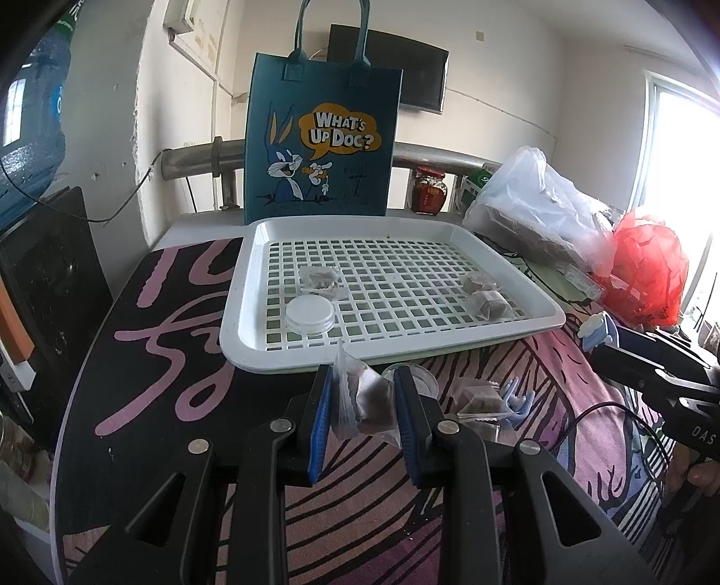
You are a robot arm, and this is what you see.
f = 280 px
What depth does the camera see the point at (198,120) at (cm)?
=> About 55.8 cm
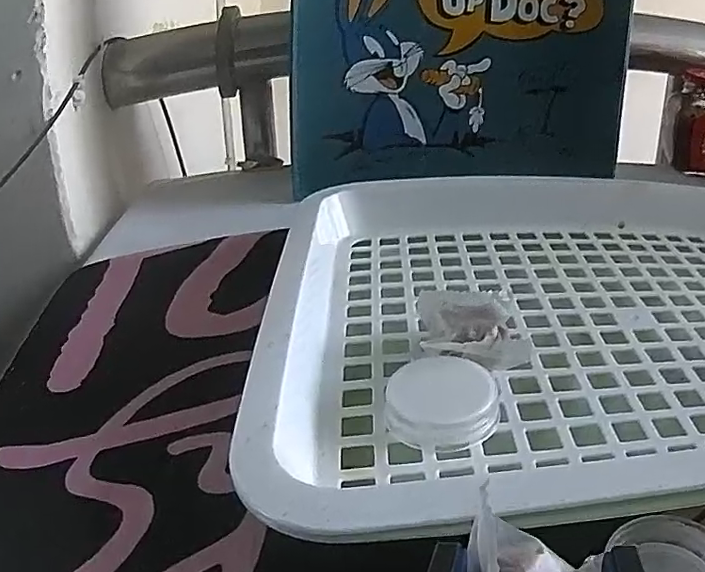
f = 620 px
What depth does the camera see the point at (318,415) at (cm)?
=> About 21.6 cm
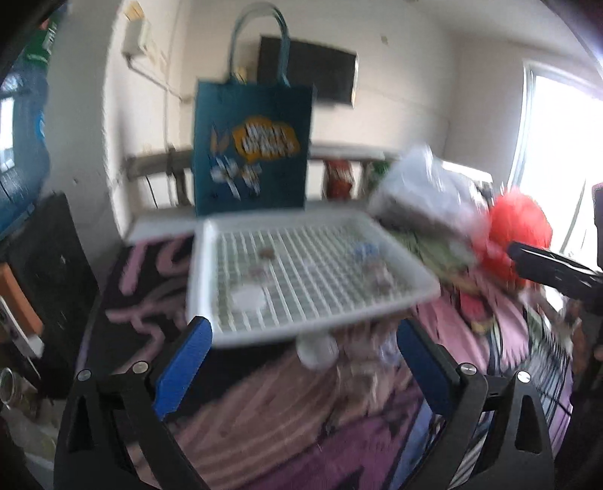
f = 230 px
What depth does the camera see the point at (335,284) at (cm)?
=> About 30.2 cm
